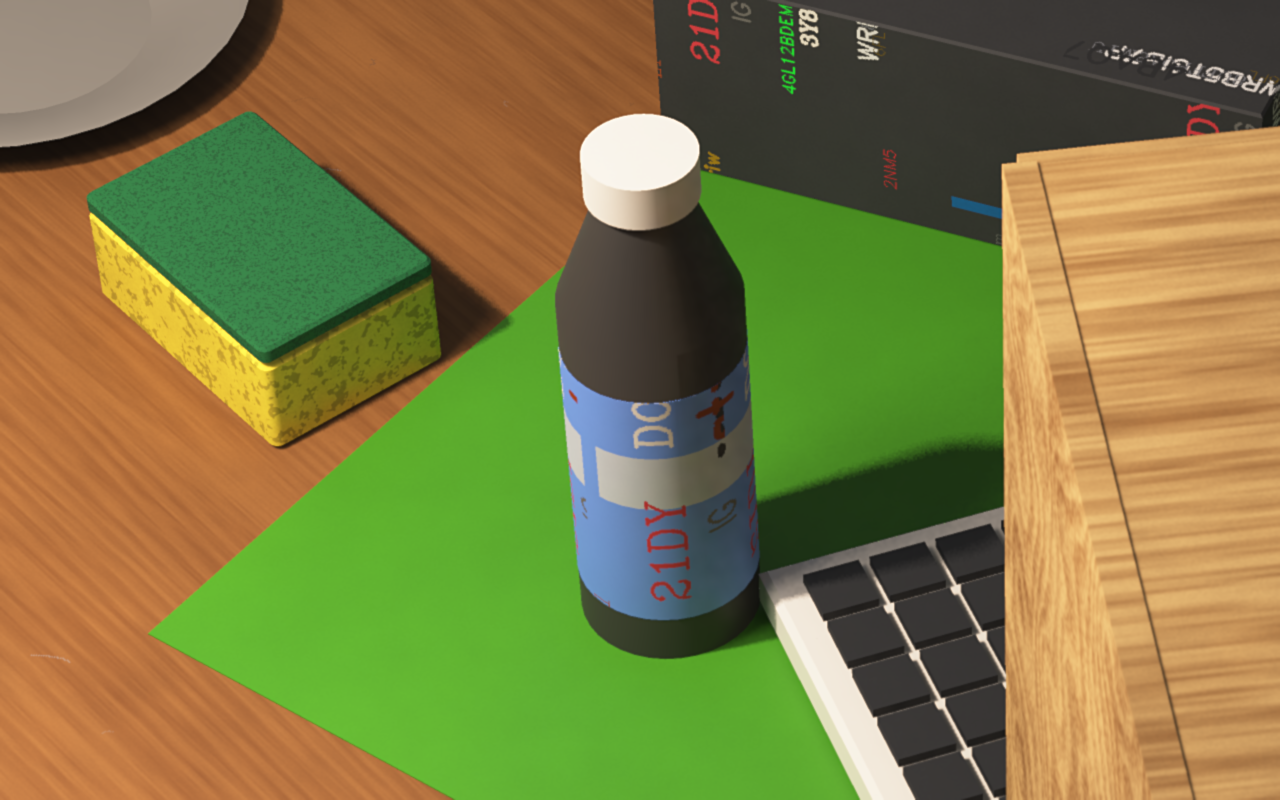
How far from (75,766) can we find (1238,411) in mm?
418

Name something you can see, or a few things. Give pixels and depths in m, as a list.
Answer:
- bottle (657, 401): 1.270 m

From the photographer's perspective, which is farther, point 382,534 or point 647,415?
point 382,534

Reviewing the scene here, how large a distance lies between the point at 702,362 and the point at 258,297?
0.586ft

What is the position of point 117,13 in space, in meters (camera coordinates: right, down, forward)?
(-0.164, -0.121, 1.551)

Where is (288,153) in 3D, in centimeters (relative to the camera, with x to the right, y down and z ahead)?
(-10.2, -7.2, 144.0)

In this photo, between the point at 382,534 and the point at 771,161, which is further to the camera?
the point at 771,161

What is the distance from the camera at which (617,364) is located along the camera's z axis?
126.4 centimetres

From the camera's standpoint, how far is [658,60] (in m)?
1.46

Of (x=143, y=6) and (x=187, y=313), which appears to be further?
(x=143, y=6)

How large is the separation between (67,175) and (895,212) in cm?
25.2

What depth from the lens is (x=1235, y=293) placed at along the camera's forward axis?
1043mm

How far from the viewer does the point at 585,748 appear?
1311 millimetres

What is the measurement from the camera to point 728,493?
4.273ft

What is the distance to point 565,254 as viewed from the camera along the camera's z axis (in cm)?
146.0

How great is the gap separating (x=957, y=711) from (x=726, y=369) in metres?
0.11

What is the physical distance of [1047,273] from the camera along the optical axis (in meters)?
1.05

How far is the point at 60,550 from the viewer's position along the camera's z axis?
137.9 cm
